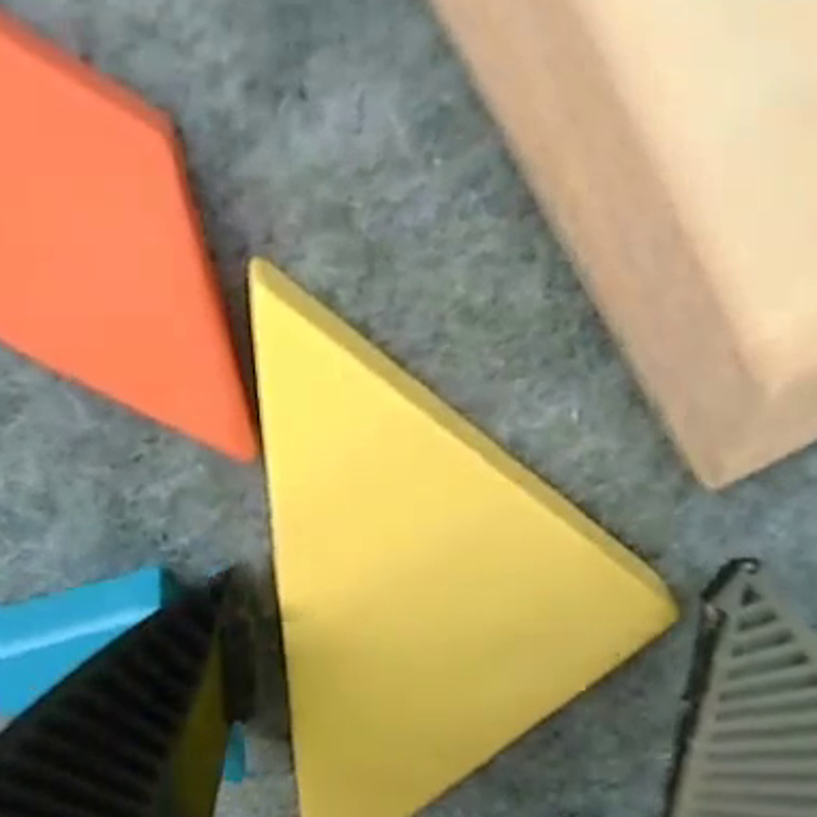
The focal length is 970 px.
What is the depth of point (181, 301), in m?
0.089
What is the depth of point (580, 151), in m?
0.086
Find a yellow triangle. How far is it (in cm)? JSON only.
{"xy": [455, 601], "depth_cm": 11.4}
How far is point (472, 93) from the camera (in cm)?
9.2
